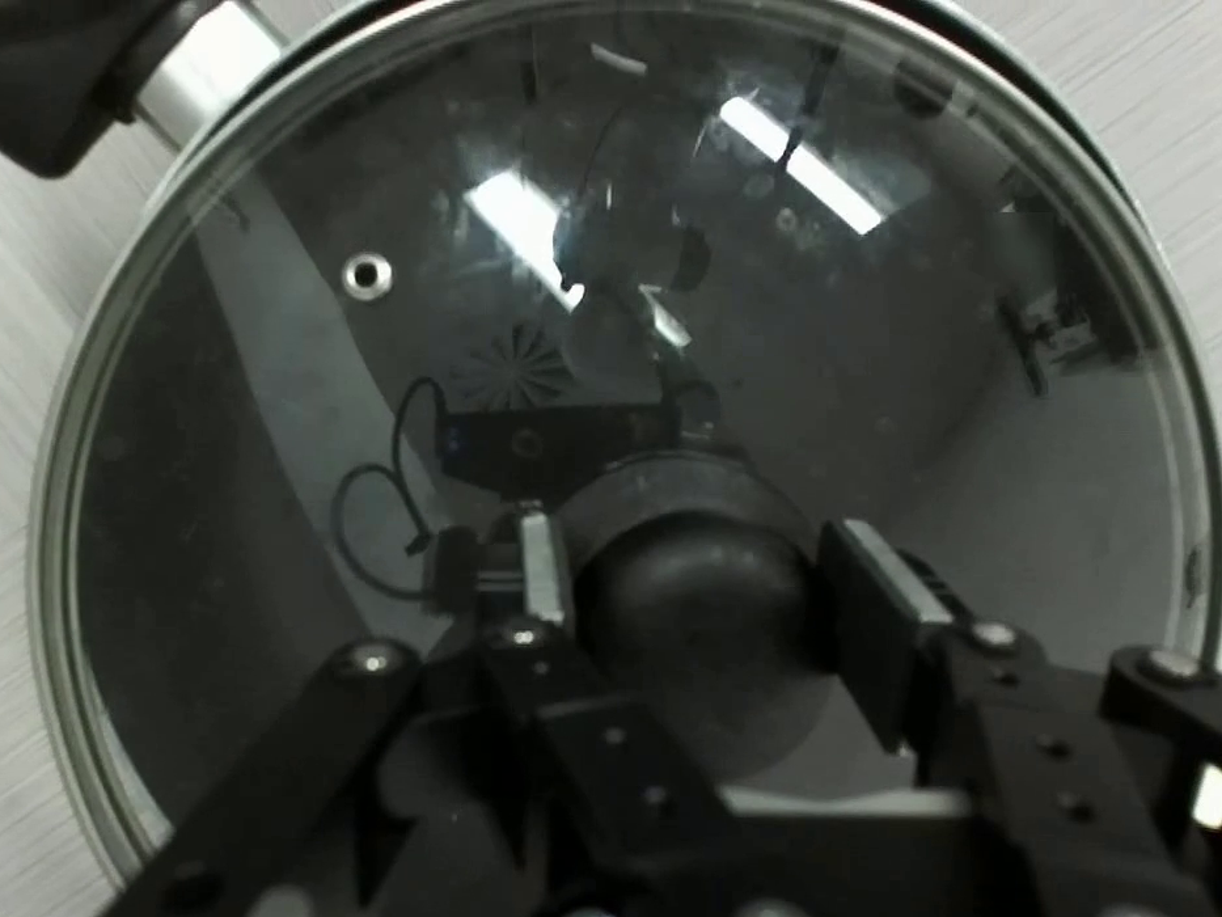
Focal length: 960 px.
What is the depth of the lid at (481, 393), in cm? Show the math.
True size ~ 24.9 cm
Opposite edges: (41, 482), (1156, 258)
Size in the image = sqrt((1156 - 41)**2 + (482 - 258)**2) = 1137 px
Distance = focal length * true size / size in the image = 960 * 24.9 / 1137 = 21.0 cm
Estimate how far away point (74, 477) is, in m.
0.210
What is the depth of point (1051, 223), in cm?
20.9
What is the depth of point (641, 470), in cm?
18.3
